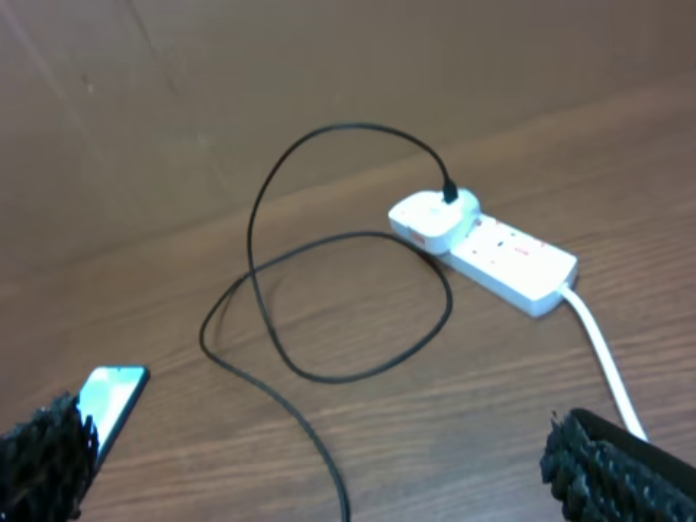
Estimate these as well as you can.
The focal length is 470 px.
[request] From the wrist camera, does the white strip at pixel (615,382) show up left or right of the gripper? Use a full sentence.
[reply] Relative to the gripper, the white strip at pixel (615,382) is on the right.
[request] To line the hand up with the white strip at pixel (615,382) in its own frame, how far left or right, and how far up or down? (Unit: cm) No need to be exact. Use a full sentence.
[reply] The sideways and vertical offset from the gripper's axis to the white strip at pixel (615,382) is 20 cm to the right and 14 cm down.
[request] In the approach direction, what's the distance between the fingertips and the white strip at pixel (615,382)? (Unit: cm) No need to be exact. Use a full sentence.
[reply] Moving straight along its axis, the tool tip reaches the level of the white strip at pixel (615,382) after 19 cm.
